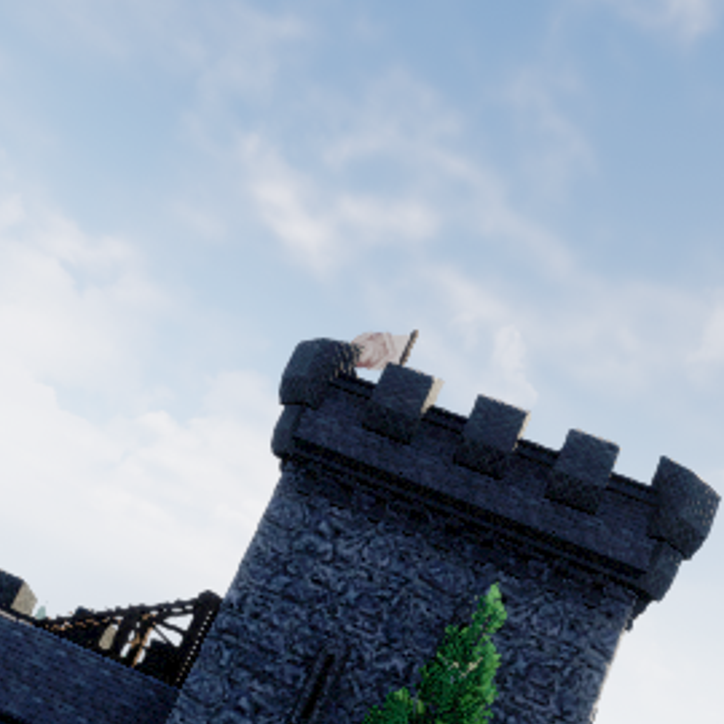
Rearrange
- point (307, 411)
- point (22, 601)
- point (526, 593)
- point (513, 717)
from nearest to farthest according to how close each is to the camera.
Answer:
1. point (513, 717)
2. point (526, 593)
3. point (307, 411)
4. point (22, 601)

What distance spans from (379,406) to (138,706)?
11.3m

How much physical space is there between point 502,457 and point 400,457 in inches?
105

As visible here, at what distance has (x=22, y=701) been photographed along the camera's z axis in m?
24.3

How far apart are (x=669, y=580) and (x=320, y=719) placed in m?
9.44

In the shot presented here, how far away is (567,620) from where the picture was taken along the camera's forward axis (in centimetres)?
2048

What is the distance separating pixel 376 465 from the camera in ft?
73.2

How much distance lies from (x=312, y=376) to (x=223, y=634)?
23.3 ft

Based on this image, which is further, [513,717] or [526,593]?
[526,593]

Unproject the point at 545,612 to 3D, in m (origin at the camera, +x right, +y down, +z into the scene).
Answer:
(4.66, 6.31, 20.63)

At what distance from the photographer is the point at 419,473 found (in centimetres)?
2213

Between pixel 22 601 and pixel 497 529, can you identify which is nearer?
pixel 497 529

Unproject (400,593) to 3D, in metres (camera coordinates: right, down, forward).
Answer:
(1.01, 5.96, 21.29)

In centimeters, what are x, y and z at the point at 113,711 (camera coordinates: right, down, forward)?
(-723, 1015, 2385)

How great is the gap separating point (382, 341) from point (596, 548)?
1285 centimetres

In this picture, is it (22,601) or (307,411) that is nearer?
(307,411)

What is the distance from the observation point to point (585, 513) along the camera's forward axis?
69.3 feet

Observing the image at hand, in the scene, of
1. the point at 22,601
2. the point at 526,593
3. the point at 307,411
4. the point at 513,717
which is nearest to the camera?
the point at 513,717

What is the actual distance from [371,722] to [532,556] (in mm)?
9062

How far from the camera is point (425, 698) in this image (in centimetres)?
1252

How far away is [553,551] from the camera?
2088 centimetres

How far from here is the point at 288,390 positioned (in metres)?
23.8

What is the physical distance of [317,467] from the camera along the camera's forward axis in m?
22.7
